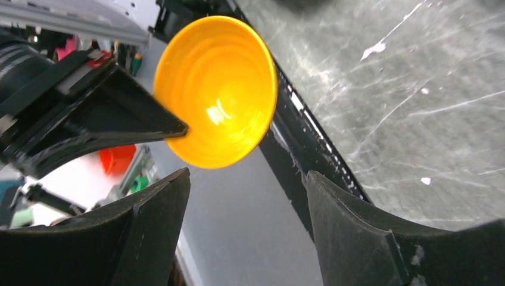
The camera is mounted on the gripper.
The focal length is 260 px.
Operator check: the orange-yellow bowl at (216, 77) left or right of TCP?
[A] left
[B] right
[A]
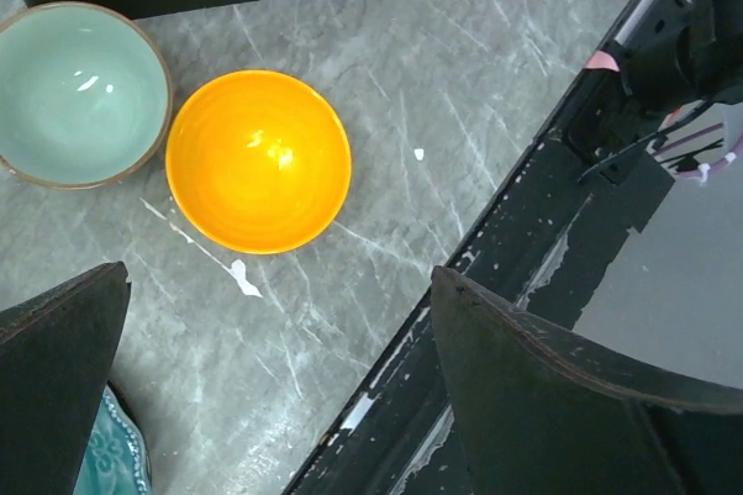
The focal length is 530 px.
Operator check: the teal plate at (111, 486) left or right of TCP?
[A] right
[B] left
[B]
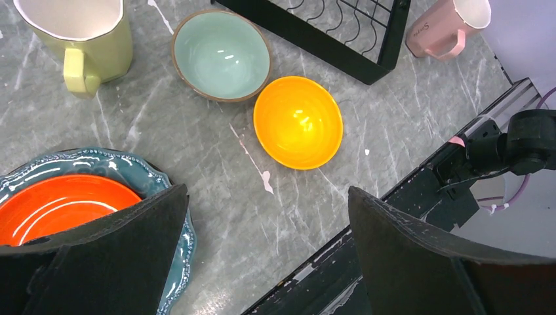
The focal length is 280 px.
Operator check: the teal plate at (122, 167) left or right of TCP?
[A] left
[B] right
[A]
